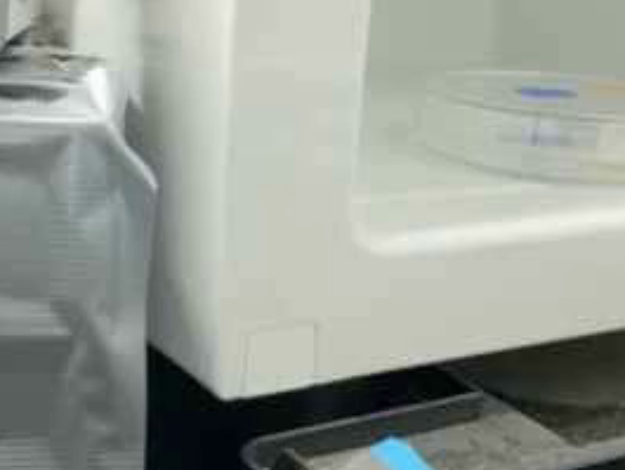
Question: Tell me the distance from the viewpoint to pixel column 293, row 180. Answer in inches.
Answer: About 9.2in

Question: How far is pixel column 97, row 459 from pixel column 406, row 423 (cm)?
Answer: About 10.3cm

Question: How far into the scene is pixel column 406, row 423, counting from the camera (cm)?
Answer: About 28.4cm

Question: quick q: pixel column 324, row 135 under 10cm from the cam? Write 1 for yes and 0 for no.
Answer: 0

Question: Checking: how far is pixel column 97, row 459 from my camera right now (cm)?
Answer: About 21.0cm

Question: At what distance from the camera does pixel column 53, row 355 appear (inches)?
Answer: About 7.9in

